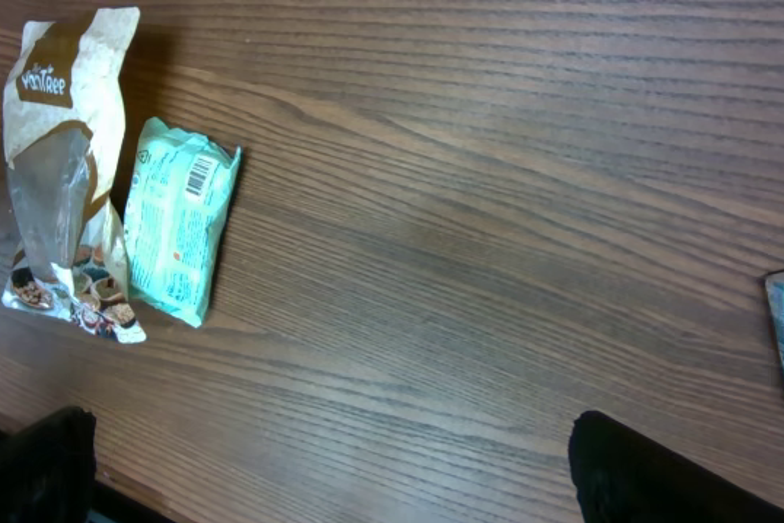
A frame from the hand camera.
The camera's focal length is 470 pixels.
Input: If air were blown at the tan PanTree snack bag at (61, 108) from the outside inward toward the photo's middle, which way would the tan PanTree snack bag at (61, 108) be pushed, right or left?
Output: right
Input: For the quickest grab of the tan PanTree snack bag at (61, 108), should the gripper parked at the left or right edge of the picture be used?
Output: left
